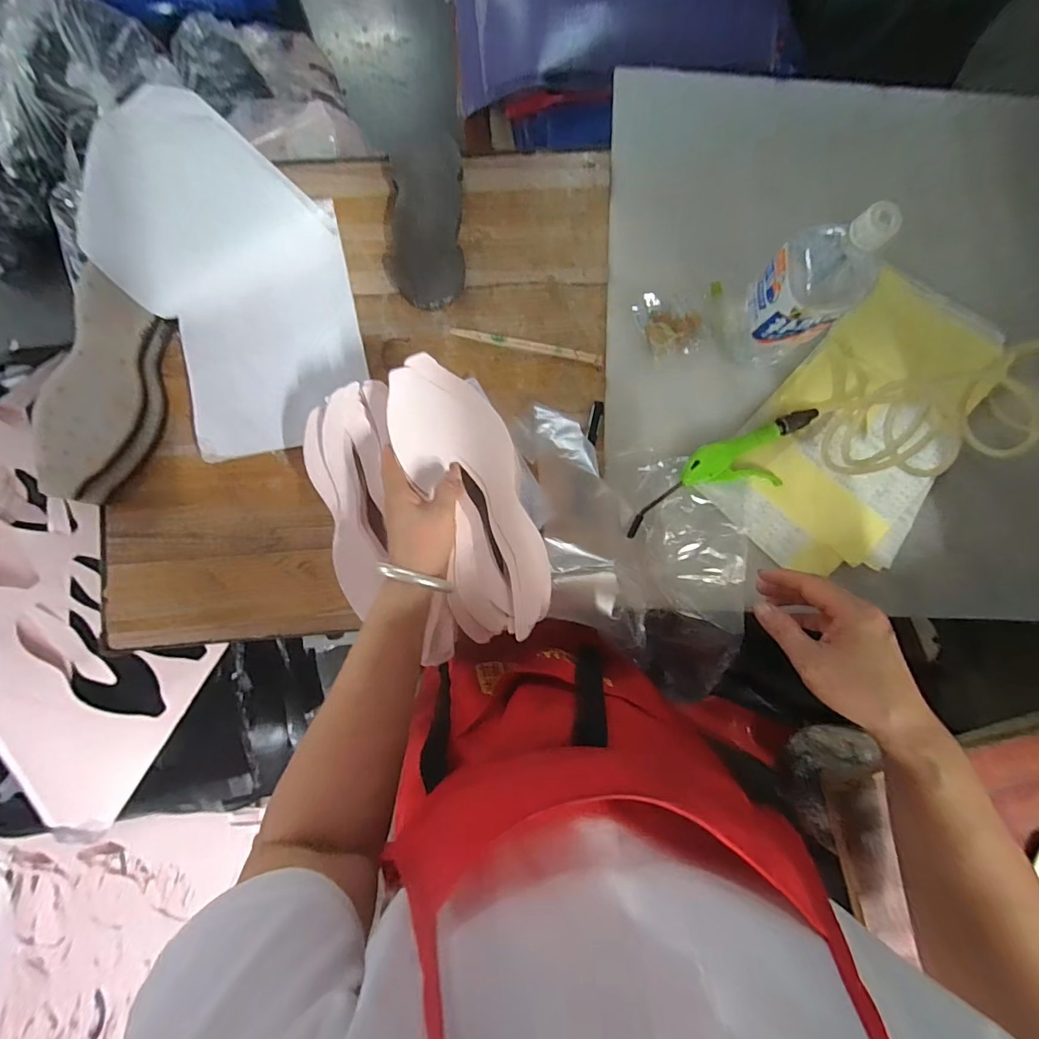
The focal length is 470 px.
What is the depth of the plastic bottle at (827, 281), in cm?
48.3
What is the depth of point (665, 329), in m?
0.576
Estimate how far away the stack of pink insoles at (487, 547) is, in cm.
46.6
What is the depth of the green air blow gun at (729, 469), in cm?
56.6
